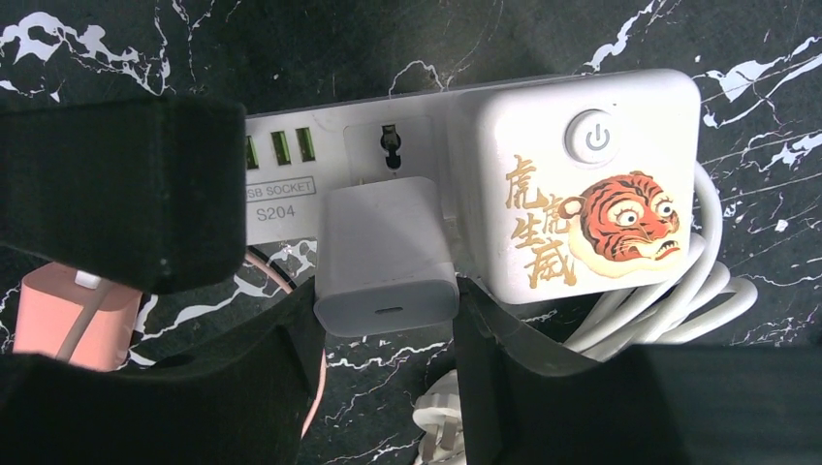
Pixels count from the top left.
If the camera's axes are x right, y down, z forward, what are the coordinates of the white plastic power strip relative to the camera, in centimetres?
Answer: [-3.5, -3.2, 15.8]
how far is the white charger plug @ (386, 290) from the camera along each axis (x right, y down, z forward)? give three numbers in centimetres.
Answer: [-0.7, 1.5, 11.6]
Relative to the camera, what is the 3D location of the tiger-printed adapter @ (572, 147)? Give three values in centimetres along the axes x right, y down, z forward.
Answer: [3.8, -2.1, 10.0]
